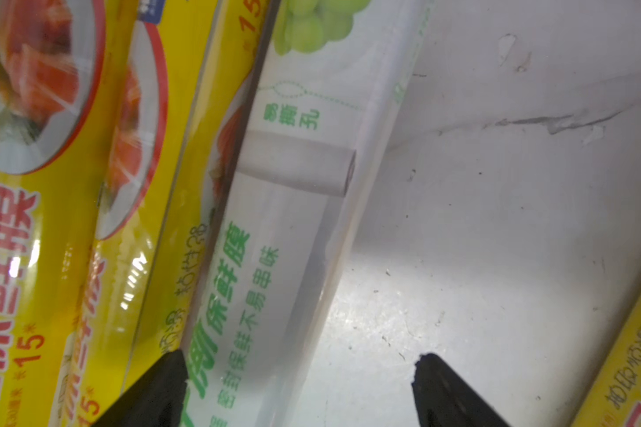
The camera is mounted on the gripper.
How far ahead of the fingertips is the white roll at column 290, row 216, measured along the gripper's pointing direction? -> 16 millimetres
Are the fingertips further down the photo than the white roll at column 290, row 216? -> yes
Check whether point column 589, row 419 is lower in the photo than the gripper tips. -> yes
